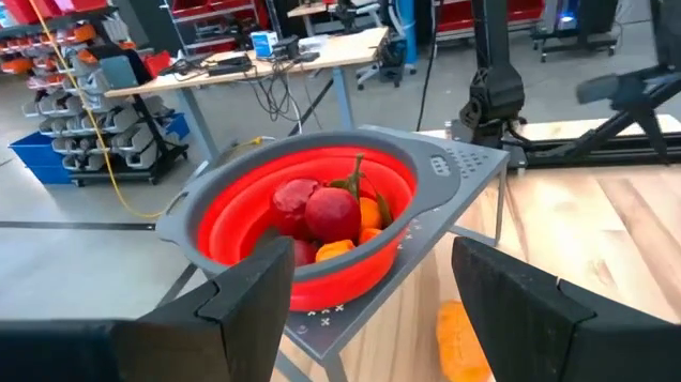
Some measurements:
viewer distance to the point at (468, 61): 371.6 cm
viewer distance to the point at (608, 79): 32.7 cm
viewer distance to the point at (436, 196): 23.9 cm
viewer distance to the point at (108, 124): 248.3 cm
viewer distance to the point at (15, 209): 285.6 cm
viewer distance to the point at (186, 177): 277.6 cm
